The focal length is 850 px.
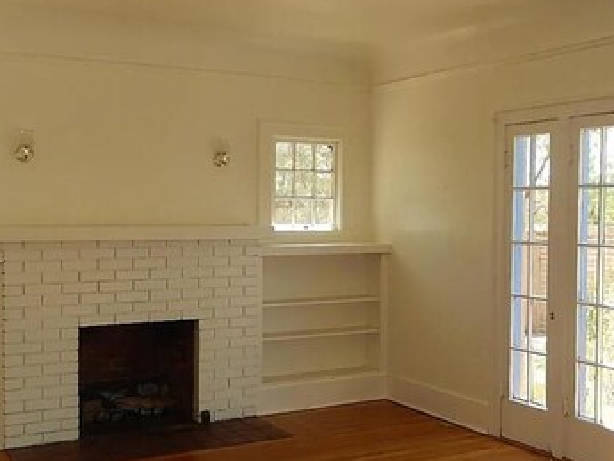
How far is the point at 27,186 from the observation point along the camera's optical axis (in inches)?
233

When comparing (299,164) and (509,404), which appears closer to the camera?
(509,404)

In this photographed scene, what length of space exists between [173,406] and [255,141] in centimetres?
210

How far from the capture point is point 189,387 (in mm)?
6295

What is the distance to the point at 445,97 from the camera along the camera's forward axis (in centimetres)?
621

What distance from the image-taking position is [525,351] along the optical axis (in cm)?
552

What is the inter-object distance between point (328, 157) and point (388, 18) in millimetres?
1646

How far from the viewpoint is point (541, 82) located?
17.5 feet

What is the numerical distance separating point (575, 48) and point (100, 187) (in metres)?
3.34

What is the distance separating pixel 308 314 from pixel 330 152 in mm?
1341

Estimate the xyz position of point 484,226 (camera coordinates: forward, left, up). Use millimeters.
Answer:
(5838, -1232, 24)

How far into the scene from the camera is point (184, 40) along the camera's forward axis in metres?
6.29

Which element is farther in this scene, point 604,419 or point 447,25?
point 447,25

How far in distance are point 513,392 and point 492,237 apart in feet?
3.45

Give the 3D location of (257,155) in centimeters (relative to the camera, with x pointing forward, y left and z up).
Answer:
(667, 38, 58)

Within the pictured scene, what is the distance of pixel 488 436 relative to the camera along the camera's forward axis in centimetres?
577

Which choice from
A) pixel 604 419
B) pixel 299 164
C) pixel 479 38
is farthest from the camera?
pixel 299 164

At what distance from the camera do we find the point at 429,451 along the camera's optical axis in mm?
5463

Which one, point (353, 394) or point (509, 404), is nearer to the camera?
point (509, 404)

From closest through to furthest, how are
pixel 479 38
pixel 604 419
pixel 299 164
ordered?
pixel 604 419, pixel 479 38, pixel 299 164

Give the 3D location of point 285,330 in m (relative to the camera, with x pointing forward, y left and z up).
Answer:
(6.85, 0.17, -0.80)

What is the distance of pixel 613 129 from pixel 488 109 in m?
1.12

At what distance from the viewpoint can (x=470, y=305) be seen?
236 inches
